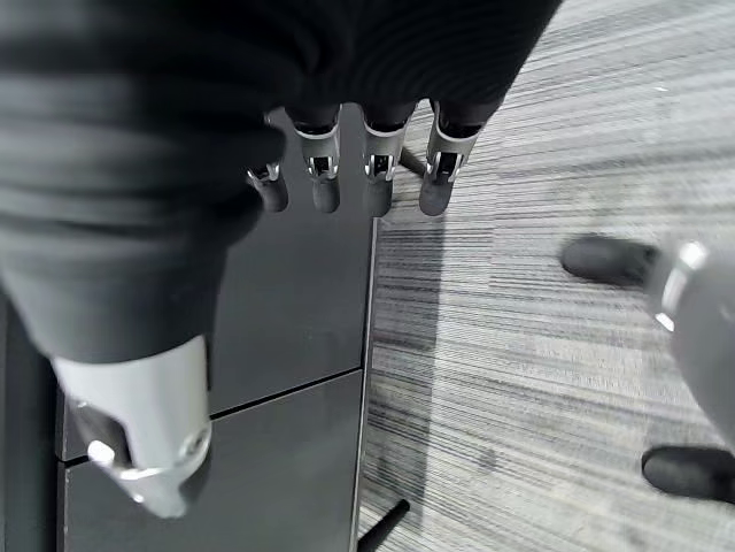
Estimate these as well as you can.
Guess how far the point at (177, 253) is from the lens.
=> Depth: 2.5 inches.
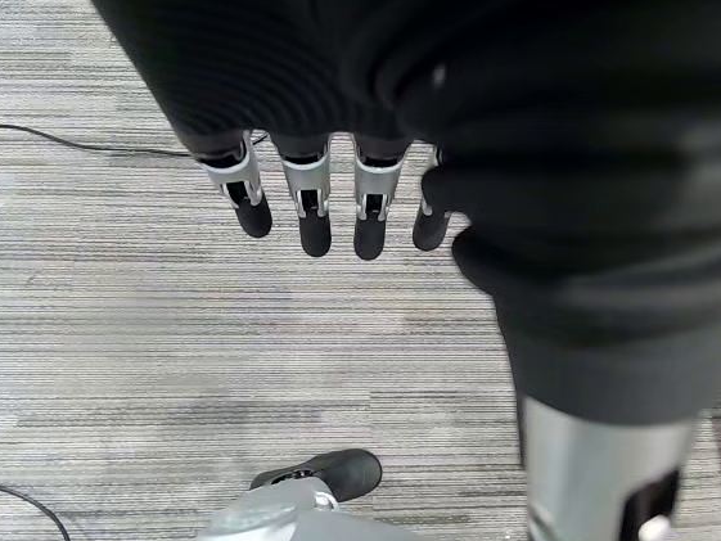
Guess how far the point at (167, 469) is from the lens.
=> Depth: 20.6 inches.
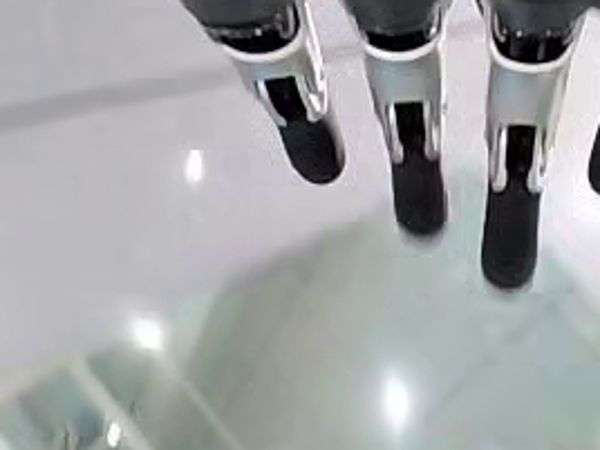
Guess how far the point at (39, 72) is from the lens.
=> Depth: 26.8 inches.
